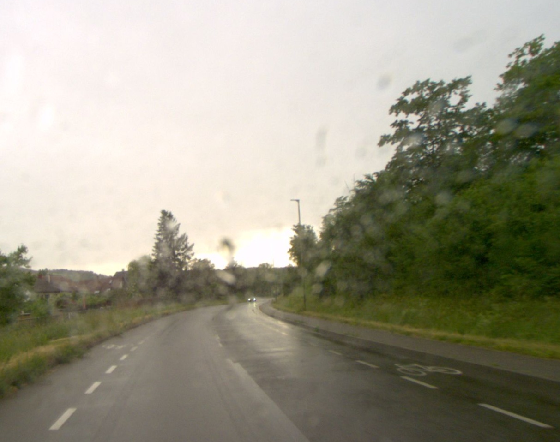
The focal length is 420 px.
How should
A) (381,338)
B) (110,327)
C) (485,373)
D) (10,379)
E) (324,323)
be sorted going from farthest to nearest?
(324,323) > (110,327) > (381,338) > (485,373) > (10,379)

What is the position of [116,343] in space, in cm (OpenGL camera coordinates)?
(-611, -449, -1442)

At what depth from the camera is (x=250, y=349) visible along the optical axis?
1275 cm

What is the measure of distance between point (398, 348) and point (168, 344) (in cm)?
726

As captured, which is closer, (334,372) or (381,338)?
(334,372)

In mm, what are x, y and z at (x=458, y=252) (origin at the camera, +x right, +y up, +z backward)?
(5690, -1249, -16488)

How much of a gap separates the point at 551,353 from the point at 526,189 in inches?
348

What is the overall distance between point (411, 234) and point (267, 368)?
14.9m

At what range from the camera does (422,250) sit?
18.0 metres

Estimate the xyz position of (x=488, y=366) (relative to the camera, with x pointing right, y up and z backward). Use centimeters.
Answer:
(386, -288, -913)

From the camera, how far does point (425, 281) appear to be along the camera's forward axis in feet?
64.0

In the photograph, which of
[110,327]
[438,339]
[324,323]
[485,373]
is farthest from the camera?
[324,323]

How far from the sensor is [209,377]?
8.25 meters

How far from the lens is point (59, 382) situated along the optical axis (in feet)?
24.3

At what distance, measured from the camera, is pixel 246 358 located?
1086 cm

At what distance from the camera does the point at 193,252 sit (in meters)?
72.7

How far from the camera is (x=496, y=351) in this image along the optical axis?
1085cm

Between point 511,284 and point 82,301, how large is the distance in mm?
50594

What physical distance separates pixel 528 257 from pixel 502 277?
1.96m

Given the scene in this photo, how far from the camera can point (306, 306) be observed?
1241 inches

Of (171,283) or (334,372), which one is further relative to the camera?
(171,283)

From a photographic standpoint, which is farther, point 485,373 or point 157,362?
point 157,362

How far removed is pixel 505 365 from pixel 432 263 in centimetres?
870
